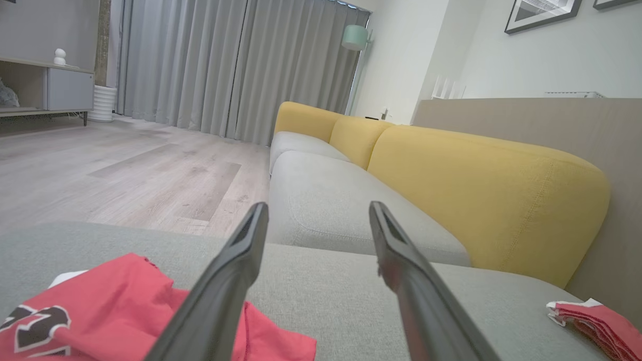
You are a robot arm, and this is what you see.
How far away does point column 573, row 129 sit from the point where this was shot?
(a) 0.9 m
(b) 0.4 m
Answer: (a) 0.9 m
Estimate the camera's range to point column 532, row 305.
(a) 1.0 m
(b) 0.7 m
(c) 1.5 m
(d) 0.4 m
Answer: (d) 0.4 m
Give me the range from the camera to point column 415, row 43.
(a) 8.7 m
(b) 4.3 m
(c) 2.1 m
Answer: (c) 2.1 m
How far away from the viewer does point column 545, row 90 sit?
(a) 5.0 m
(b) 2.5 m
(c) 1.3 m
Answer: (c) 1.3 m
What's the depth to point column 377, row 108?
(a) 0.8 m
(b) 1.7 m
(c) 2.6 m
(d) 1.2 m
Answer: (c) 2.6 m
